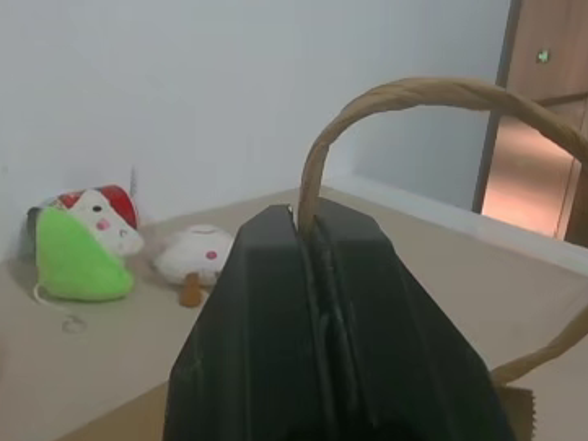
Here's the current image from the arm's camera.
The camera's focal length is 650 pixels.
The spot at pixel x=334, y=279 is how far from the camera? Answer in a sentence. Its depth is about 3 inches.
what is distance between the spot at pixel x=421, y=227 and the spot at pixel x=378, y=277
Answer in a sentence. They're about 29 inches apart.
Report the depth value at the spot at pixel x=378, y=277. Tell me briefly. About 3 inches.
